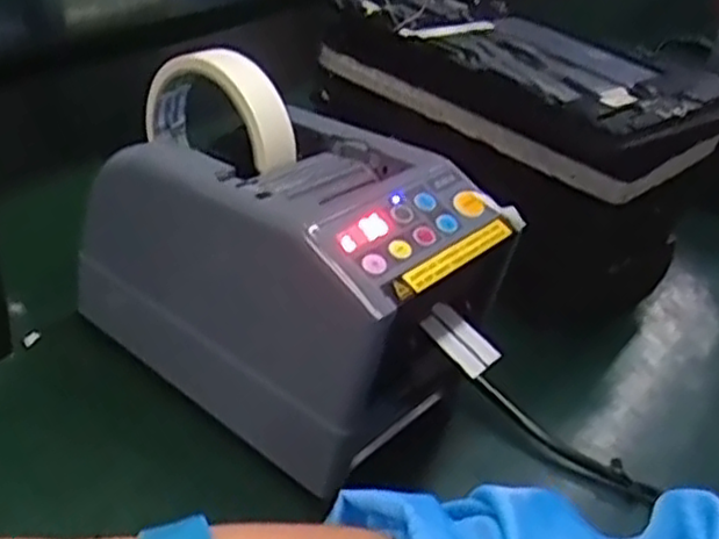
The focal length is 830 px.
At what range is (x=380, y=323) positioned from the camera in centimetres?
32.4

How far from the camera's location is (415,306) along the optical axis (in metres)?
0.360

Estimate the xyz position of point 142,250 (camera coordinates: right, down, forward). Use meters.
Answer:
(-0.109, -0.010, 0.412)

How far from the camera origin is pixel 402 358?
36.3 centimetres

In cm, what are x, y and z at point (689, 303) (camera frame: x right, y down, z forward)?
(23.9, 2.5, 60.6)

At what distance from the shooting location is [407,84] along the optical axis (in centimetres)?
58.0

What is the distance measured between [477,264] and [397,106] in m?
0.239

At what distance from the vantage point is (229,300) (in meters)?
0.379

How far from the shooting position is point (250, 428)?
0.398m

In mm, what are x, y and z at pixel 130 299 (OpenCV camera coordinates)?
(-120, 16, 433)

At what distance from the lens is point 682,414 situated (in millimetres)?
501

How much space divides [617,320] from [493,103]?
6.76 inches

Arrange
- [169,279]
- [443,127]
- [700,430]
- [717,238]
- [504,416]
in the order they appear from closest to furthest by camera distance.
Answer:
[169,279], [504,416], [700,430], [443,127], [717,238]

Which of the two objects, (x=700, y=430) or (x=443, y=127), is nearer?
(x=700, y=430)

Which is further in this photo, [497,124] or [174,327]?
[497,124]

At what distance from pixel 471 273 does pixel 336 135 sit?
10.5cm

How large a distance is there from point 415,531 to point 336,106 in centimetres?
42.7

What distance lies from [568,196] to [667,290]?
15.2 centimetres

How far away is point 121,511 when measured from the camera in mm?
358

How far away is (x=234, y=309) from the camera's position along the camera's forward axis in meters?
0.379

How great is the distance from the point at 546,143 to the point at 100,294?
283 mm

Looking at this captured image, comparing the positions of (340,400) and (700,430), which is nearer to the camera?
(340,400)

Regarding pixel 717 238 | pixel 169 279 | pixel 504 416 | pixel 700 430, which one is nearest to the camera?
pixel 169 279
